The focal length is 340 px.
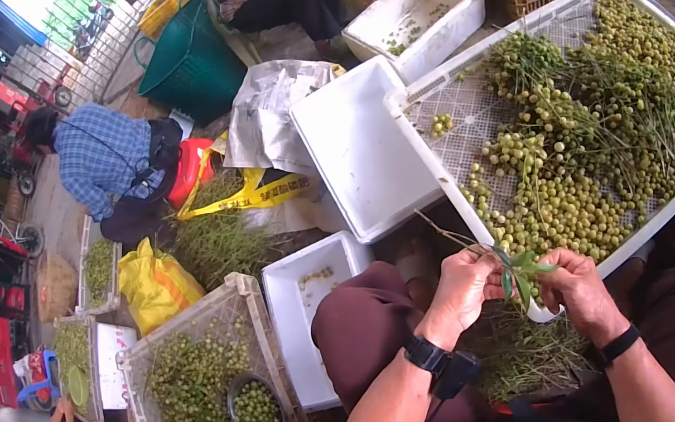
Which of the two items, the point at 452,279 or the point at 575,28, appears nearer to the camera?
the point at 452,279

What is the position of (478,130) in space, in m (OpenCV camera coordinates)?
(0.302, -0.176, 0.682)

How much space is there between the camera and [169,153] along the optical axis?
4.027 feet

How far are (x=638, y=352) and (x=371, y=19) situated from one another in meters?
1.28

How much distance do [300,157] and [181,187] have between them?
1.762ft

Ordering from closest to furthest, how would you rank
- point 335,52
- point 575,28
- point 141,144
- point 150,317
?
1. point 575,28
2. point 150,317
3. point 141,144
4. point 335,52

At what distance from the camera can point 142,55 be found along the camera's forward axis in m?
3.03

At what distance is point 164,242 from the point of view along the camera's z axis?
4.405ft

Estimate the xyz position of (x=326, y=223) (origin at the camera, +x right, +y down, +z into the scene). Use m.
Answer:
(-0.037, 0.041, 1.141)

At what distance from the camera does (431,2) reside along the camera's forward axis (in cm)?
116.0

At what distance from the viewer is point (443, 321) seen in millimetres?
400

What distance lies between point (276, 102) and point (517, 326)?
0.95 metres

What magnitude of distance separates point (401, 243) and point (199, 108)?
126.2 cm

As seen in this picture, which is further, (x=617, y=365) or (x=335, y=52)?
(x=335, y=52)

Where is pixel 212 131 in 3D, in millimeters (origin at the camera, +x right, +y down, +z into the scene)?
(-677, -410, 1702)

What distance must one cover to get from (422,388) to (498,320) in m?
0.50

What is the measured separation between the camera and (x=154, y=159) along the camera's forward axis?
115.4cm

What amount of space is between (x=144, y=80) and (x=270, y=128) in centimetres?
92.5

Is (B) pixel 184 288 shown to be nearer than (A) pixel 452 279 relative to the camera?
No

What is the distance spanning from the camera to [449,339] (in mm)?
406

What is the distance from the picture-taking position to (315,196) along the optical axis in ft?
3.97

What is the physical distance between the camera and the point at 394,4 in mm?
1134

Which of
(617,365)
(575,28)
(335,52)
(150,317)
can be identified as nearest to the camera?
(617,365)
